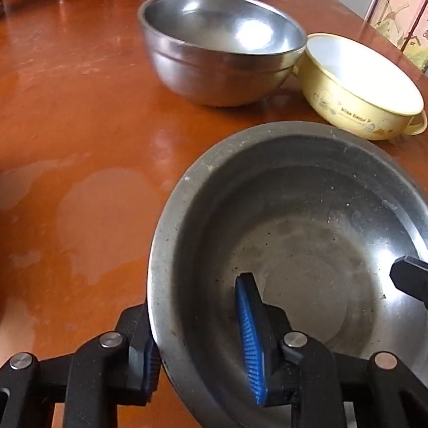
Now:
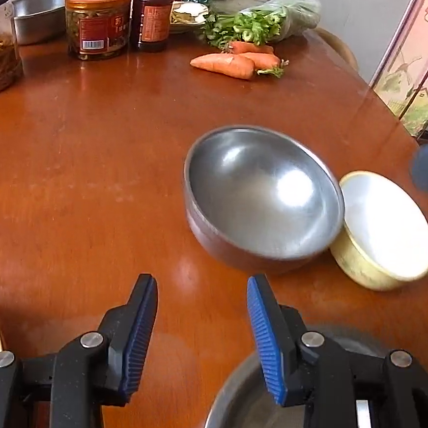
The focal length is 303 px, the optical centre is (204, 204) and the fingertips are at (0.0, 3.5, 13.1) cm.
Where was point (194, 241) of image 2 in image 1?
[162, 88]
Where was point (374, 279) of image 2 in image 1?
[357, 113]
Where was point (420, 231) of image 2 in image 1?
[404, 84]
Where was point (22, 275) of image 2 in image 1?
out of view
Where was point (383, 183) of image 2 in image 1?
[356, 46]
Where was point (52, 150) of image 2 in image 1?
[26, 52]
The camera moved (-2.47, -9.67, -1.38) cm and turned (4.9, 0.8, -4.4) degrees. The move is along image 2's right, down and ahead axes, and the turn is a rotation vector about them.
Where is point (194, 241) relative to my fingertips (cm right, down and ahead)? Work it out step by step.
Match in image 1: (162, 88)
Lens distortion: small
With the camera's turn undone = (162, 88) rotated by (-4.9, -0.8, 4.4) degrees = (167, 114)
Parallax in y = 114 - 241 = -127 px
Pixels from centre = 114 - 204 = -90 px
Depth = (focal length * move down - pixels from centre * move ahead) / parallax = (303 * (-9.67) - (-90) * (-1.38)) / (-127) = (-2930.01 - 124.2) / (-127) = -3054.21 / (-127) = 24.0 cm
Right of the camera = (x - centre x) * depth / focal length = (194 - 204) * 24.0 / 303 = -0.8 cm
Down from the camera = (y - centre y) * depth / focal length = (241 - 204) * 24.0 / 303 = 2.9 cm
Offset = (right, down, depth) - fingertips = (-0.8, 2.9, 24.0) - (0.0, 3.5, 13.1) = (-0.8, -0.6, 10.9) cm
Between the fingers? no
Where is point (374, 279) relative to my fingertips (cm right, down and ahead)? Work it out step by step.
Match in image 1: (357, 113)
Lens distortion: too large to triangulate
Depth: about 20.5 cm
Right of the camera: about 13.3 cm
Down from the camera: about 5.9 cm
Offset = (right, down, depth) - fingertips = (13.3, 5.9, 20.5) - (0.0, 3.5, 13.1) = (13.3, 2.4, 7.4) cm
Between the fingers? no
